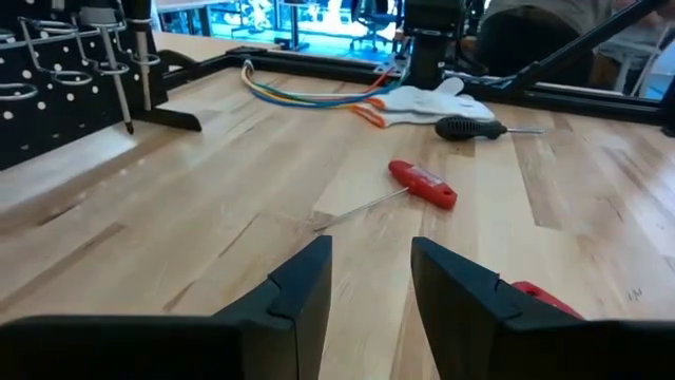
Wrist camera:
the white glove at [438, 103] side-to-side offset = 12.4 centimeters to the right
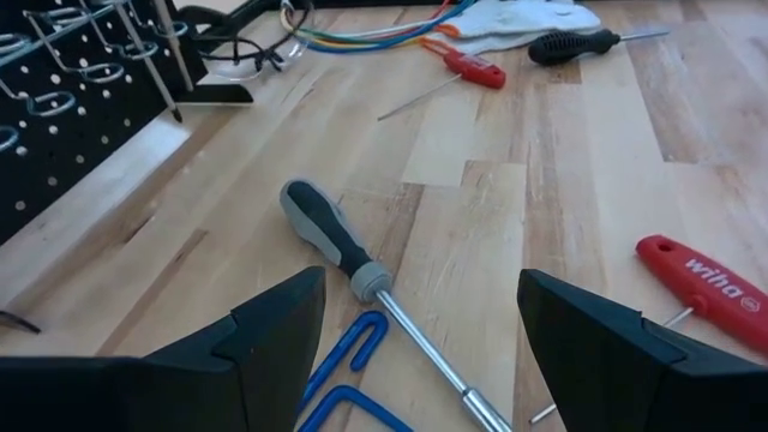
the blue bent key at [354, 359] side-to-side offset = 2.7 centimeters to the left
